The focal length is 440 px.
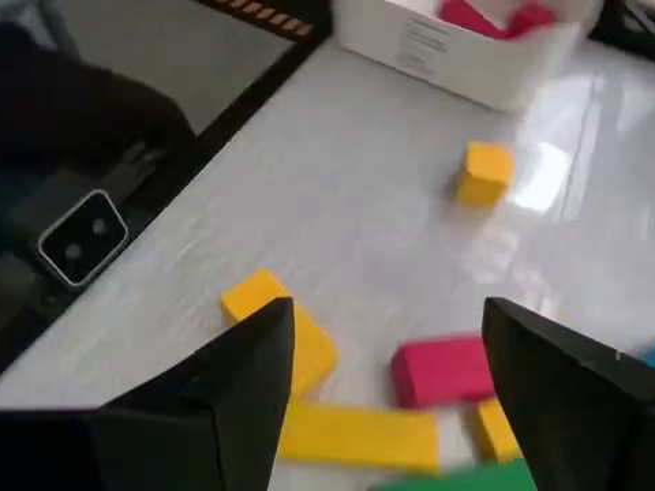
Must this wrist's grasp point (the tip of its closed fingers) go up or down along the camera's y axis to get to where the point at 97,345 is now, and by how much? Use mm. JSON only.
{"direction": "down", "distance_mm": 34}

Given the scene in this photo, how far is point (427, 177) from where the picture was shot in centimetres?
31.5

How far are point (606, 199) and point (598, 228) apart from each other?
0.099ft

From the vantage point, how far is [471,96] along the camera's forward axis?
36.1 cm

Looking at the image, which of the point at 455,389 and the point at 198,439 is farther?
the point at 455,389

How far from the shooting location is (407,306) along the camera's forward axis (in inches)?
10.30

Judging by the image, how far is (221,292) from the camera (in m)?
0.258

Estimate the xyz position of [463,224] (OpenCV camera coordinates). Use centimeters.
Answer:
(9.2, -1.4, 29.6)

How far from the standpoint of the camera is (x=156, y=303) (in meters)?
0.251

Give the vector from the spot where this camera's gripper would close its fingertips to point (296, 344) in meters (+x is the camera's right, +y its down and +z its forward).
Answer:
(-0.028, 0.029, 0.104)

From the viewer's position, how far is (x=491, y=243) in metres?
0.290

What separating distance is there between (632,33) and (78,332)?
0.517 metres

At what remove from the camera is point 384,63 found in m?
0.377

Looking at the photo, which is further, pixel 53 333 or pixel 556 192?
pixel 556 192

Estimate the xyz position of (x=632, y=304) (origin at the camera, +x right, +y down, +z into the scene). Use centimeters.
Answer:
(19.4, 3.8, 27.4)

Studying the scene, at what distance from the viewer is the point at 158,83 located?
353 millimetres

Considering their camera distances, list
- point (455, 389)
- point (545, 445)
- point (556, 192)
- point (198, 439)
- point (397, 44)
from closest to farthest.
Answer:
point (198, 439) → point (545, 445) → point (455, 389) → point (556, 192) → point (397, 44)

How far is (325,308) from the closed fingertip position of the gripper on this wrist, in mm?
150

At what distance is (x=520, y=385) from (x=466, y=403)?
0.160 metres

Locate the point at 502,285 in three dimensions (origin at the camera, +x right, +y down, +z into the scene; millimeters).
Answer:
(110, 25, 274)

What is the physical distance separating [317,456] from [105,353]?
0.123 metres

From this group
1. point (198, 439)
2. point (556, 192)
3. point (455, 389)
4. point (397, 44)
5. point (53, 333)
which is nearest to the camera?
point (198, 439)

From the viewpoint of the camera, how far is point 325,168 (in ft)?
1.025

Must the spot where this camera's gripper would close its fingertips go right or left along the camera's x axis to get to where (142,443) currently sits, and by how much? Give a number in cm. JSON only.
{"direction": "left", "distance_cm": 3.2}

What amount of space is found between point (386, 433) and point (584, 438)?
0.154 metres

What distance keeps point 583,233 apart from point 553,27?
143 mm

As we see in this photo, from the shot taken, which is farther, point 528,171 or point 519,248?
point 528,171
